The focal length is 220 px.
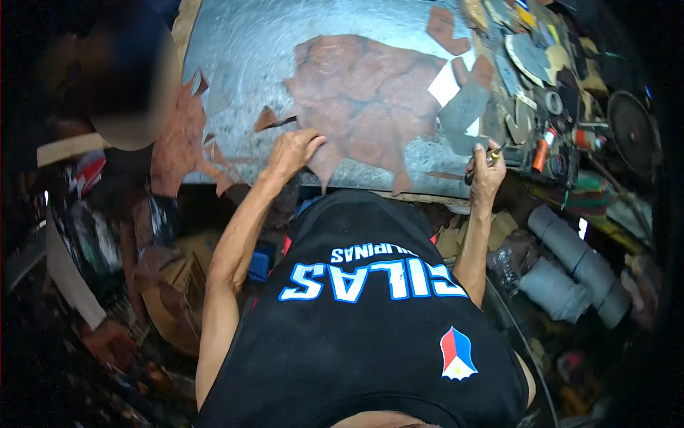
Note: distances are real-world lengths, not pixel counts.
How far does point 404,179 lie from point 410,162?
0.041 metres

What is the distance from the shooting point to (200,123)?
0.417 meters

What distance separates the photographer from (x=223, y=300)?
0.280 metres

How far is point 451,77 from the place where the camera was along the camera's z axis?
391mm

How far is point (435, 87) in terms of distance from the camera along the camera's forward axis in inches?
15.92

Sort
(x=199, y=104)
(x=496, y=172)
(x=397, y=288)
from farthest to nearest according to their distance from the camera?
(x=199, y=104)
(x=496, y=172)
(x=397, y=288)

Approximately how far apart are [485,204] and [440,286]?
21.4 centimetres

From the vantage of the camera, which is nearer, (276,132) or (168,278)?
(276,132)

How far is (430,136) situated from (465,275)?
31.0 cm

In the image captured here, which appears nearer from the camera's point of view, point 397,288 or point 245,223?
point 397,288

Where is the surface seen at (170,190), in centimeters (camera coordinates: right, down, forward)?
(-43.3, -6.4, 45.4)

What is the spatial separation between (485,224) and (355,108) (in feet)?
1.145

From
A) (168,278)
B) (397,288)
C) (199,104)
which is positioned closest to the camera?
(397,288)

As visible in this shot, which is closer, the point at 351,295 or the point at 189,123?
the point at 351,295

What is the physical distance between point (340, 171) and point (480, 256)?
34.1 centimetres

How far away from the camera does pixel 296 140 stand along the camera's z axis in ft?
1.212

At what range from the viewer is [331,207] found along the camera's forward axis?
16.86 inches

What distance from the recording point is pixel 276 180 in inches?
14.93

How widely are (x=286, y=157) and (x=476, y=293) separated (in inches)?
17.96

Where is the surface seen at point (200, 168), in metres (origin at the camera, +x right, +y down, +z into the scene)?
(-0.326, -0.110, 0.448)

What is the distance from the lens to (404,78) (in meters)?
0.401

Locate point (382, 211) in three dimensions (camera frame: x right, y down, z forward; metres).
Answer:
(0.084, -0.006, 0.386)

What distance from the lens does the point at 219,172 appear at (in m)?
0.453
